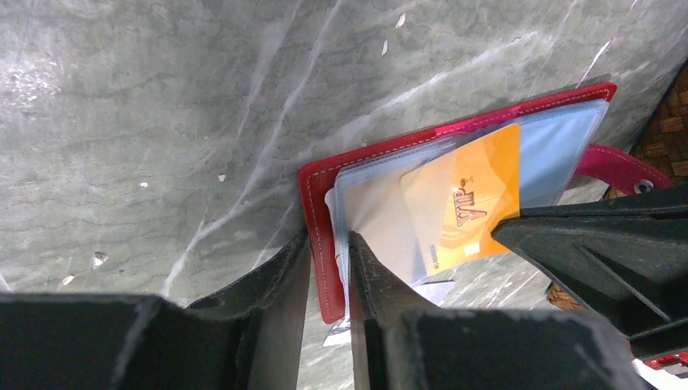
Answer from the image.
What distance along the pointing axis separates the jaws from the tan-orange credit card (centimeters)?
Approximately 2 cm.
sideways offset the tan-orange credit card vs gripper
(in centimeters)
Right: 6 cm.
